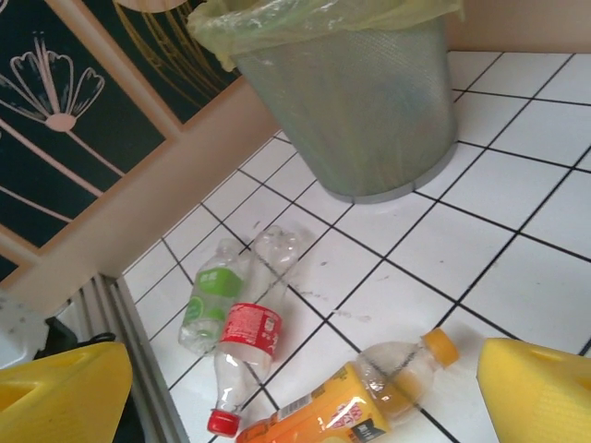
Quick sanity check: the desk seen at 517,212 more than 86 cm out from the camera? (Y/N)
N
Work out how far the crushed orange-labelled plastic bottle seen at 342,406 is from the camera's viewpoint.
Roughly 28.4 cm
Compute the depth of the surface at 531,234 in camera coordinates.
Roughly 36.5 cm
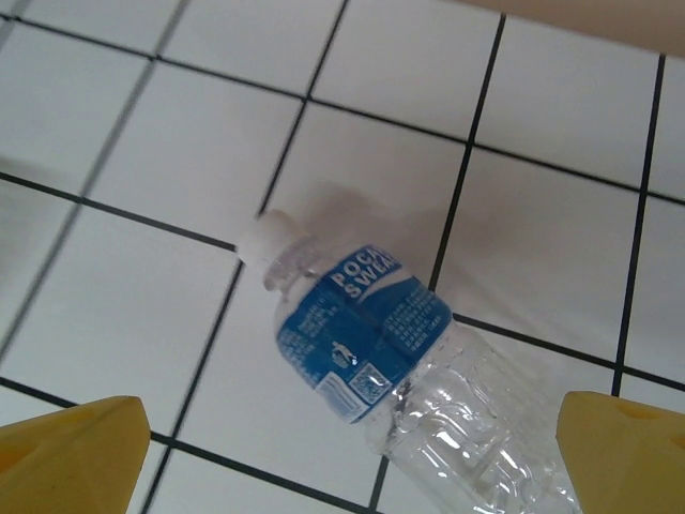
Quick sanity check: the blue-labelled bottle seen at 364,343 more than 7.5 cm out from the camera? (Y/N)
Y
Work out how far the surface at 307,439 is from the camera's viewpoint.
Roughly 20.1 cm
Compute the depth of the surface at 236,152 in camera coordinates.
Roughly 24.2 cm
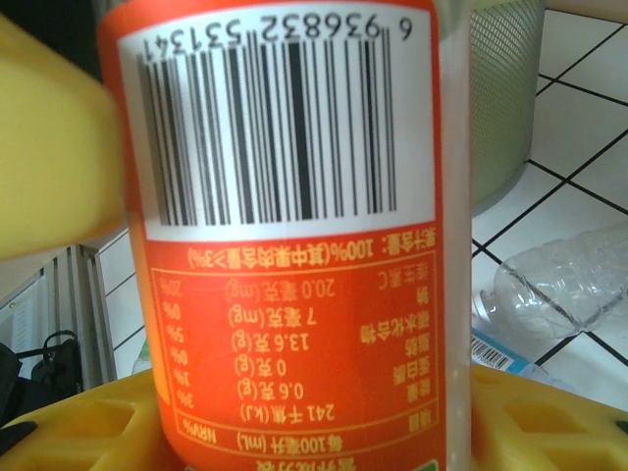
Quick sanity check: the orange label seen at 294,245 more than 2.2 cm out from the camera? (Y/N)
Y
Work out how far the surface at 31,274 is from the camera's viewpoint.
Roughly 66.3 cm
Compute the depth of the surface at 604,105 in camera coordinates.
Roughly 37.6 cm
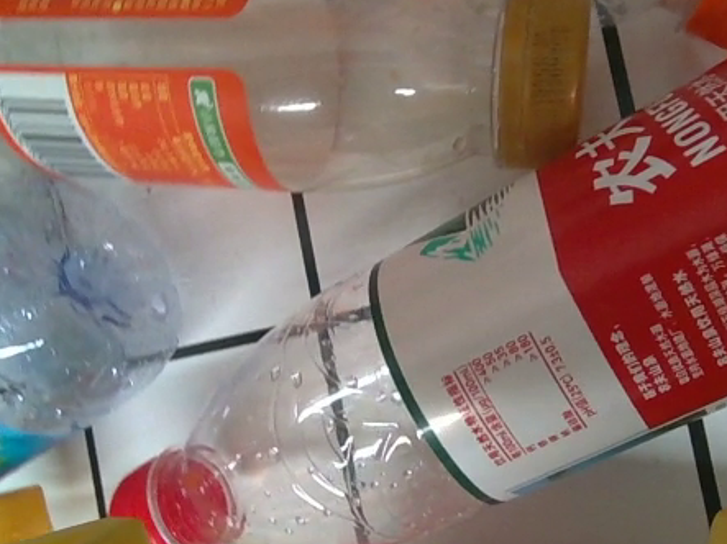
Quick sanity check: the crushed blue bottle seen at 18,320 more than 10 cm out from the camera? (Y/N)
Y
Work out how far the surface at 630,210 is from the camera's viewpoint.
Roughly 11.0 cm
Compute the depth of the surface at 401,480 in camera coordinates.
Roughly 12.9 cm
